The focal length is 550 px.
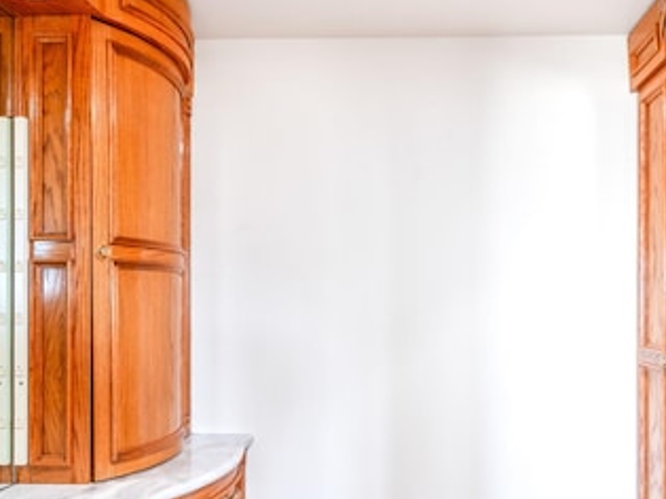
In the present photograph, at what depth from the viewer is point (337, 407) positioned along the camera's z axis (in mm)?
2223

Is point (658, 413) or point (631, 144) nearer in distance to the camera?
point (658, 413)

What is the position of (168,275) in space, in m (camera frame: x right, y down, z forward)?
(-0.55, 0.10, 2.02)

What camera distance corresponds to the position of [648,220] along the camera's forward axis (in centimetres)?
194

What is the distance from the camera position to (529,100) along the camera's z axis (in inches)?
86.1

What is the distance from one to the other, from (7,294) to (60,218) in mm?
269

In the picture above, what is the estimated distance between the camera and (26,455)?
173 cm

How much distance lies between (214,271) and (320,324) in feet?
1.60

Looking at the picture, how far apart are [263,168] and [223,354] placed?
2.57ft

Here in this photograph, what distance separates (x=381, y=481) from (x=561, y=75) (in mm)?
1804

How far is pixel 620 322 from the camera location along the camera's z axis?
2029 mm

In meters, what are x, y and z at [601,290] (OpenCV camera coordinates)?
(1.09, 0.17, 2.06)

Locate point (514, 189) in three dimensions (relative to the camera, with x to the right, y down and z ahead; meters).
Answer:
(0.75, -0.24, 2.17)

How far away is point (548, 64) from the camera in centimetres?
218

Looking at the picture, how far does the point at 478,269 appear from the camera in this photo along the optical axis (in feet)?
7.12

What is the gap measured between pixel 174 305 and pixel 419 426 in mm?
1043

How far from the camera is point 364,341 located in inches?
87.8

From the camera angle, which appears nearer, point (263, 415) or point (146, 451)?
point (146, 451)

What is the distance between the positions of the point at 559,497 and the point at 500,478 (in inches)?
9.8

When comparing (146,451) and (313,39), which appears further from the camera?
(313,39)

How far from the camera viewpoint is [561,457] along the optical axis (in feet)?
6.66
